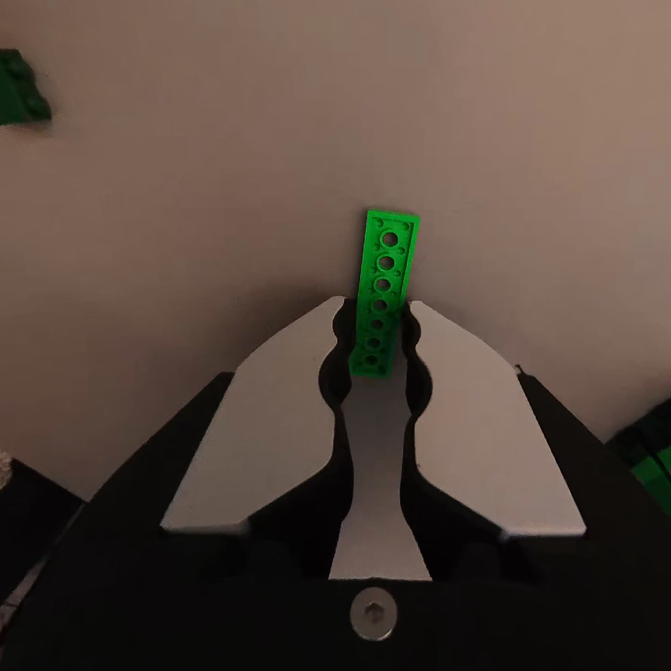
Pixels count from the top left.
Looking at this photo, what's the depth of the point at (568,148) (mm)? 107 mm
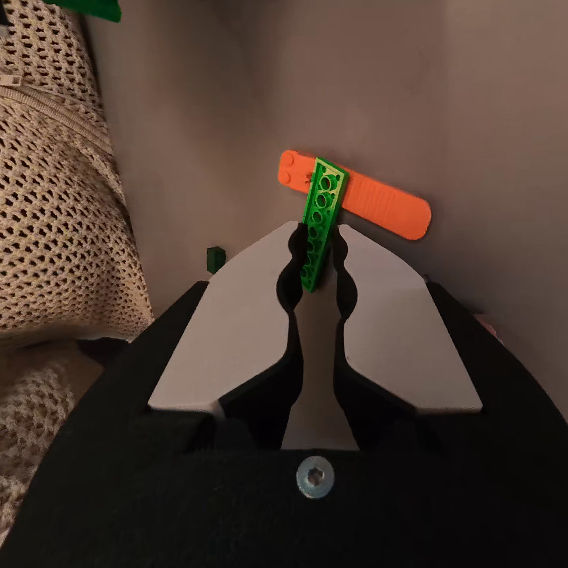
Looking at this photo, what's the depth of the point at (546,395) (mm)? 62 mm
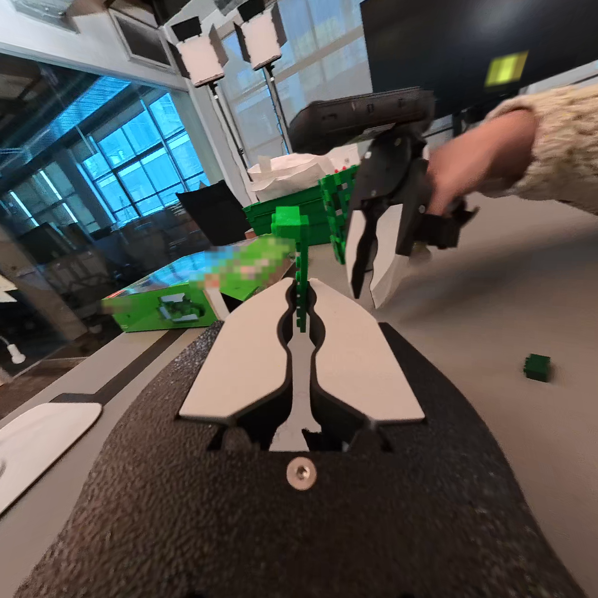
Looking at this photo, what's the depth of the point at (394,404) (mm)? 67 mm
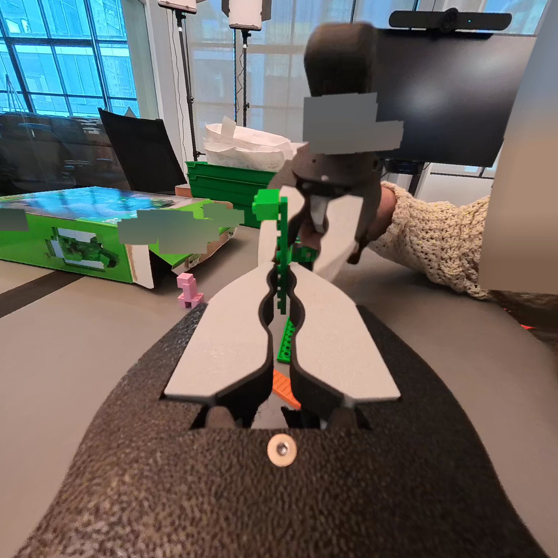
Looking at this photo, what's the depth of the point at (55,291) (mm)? 288 mm
